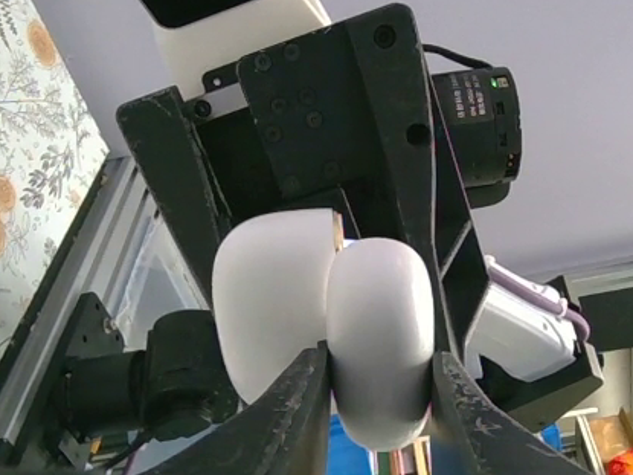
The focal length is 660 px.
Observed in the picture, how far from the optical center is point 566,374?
0.474 metres

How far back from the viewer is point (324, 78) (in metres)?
0.222

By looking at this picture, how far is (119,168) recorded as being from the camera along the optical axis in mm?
735

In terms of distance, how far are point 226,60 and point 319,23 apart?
3.4 cm

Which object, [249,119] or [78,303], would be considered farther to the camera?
[78,303]

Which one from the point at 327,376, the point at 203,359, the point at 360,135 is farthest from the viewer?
the point at 203,359

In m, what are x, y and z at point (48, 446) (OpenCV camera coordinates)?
(-0.193, 0.152, 0.487)

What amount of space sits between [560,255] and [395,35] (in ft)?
2.332

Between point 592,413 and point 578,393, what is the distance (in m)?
4.188

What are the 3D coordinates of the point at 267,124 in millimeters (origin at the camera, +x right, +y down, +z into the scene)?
(-16, -38, 229)

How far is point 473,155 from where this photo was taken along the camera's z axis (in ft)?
0.985

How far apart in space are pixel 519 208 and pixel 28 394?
1.901 feet

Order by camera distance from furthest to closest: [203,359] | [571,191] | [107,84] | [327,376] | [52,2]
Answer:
[571,191] → [107,84] → [52,2] → [203,359] → [327,376]

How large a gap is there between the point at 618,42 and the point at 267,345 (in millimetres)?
658

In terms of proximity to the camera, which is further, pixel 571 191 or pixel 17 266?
pixel 571 191

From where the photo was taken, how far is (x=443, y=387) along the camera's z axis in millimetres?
114

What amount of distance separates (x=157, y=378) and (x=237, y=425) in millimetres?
402

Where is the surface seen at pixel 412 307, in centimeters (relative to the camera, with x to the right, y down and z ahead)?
(1.9, 1.4, 13.0)

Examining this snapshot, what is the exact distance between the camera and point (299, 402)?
10.8 cm

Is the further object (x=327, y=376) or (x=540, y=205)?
(x=540, y=205)

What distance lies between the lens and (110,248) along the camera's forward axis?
0.666 meters

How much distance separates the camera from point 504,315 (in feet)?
1.416

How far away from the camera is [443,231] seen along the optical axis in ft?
0.730
